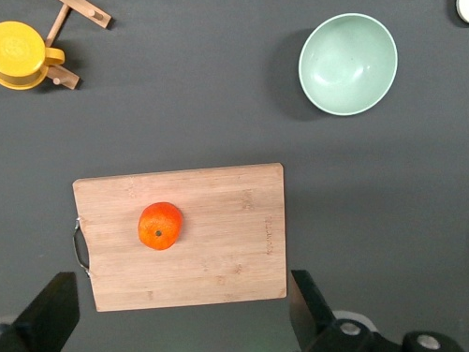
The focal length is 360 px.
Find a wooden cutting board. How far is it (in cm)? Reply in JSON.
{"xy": [227, 256], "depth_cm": 60.1}
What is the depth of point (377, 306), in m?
0.642
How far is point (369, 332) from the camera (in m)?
0.105
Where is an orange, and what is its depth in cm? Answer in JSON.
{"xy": [160, 223], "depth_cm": 52.8}
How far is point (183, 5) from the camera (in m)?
0.517
